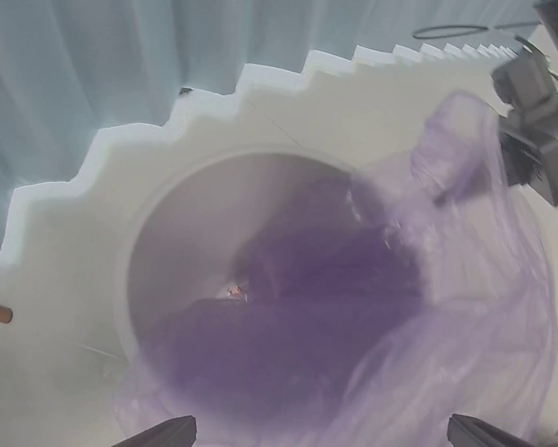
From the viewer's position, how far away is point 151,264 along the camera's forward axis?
200 millimetres

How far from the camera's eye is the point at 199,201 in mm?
237

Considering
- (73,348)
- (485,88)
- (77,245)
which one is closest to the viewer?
(73,348)

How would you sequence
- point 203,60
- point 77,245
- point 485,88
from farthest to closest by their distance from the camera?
point 485,88 → point 203,60 → point 77,245

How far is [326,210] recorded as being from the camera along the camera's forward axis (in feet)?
0.825

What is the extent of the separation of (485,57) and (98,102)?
167.7 cm

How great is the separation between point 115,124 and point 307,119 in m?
0.410

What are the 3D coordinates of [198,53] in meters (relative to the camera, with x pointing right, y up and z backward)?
(-0.165, 0.342, -0.518)

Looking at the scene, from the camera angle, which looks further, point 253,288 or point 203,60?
point 203,60

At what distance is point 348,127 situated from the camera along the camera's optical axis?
0.621m

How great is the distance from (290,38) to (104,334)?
691 millimetres

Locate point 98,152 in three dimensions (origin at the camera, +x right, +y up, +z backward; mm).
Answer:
(-378, 162, -535)

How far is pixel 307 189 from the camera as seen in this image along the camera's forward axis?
255mm

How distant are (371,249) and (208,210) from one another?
151 mm

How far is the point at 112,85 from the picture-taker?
454 millimetres

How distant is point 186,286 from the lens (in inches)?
10.16

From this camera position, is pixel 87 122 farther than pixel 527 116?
Yes

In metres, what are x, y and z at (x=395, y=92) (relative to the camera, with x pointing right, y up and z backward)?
(0.322, 0.394, -0.737)

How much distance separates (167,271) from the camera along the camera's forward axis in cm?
22.3

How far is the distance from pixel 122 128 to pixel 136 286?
0.533 metres

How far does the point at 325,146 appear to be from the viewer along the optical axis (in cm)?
57.8

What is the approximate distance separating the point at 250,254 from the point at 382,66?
0.821 meters

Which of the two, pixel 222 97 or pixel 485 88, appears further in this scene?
pixel 485 88
